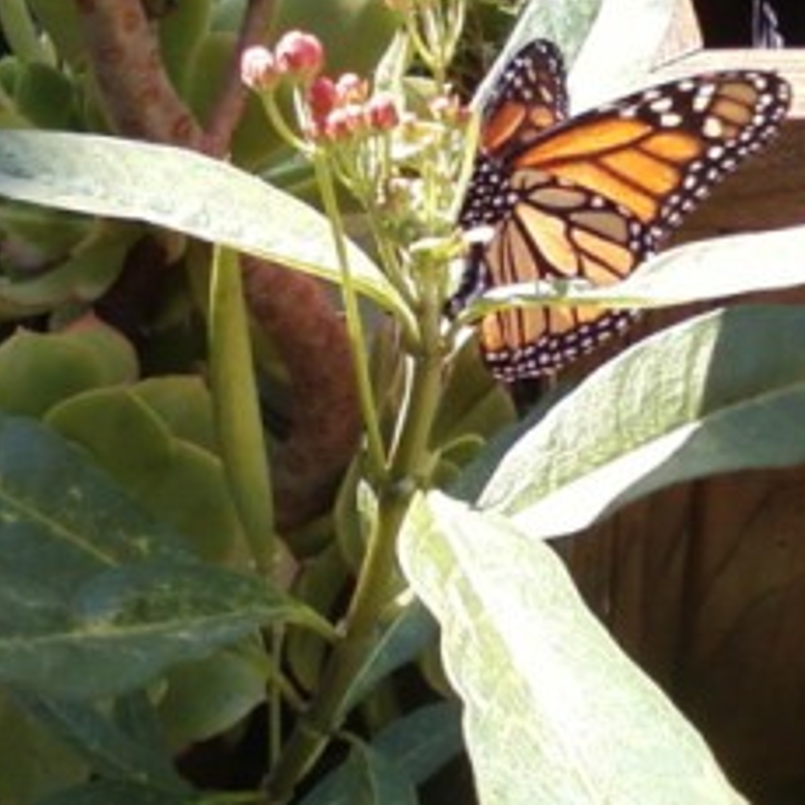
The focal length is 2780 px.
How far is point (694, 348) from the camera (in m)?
0.545
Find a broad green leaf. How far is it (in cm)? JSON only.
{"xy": [106, 190], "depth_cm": 50.5}
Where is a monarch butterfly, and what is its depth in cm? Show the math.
Position in the image: (593, 190)
Edges: (453, 313), (754, 71)
Size in the image = sqrt((754 - 453)^2 + (313 - 71)^2) = 386 px
True size ≈ 8.0 cm
Distance = focal length * true size / size in the image = 2780 * 8.0 / 386 = 57.6 cm
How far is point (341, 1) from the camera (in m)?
0.705
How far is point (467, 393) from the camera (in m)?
0.670
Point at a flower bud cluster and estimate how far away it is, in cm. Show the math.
Position in the image: (372, 134)
Edges: (288, 33), (449, 229)
Size in the image = sqrt((449 - 288)^2 + (229 - 33)^2) = 254 px
True size ≈ 4.7 cm
Distance = focal length * true size / size in the image = 2780 * 4.7 / 254 = 51.4 cm
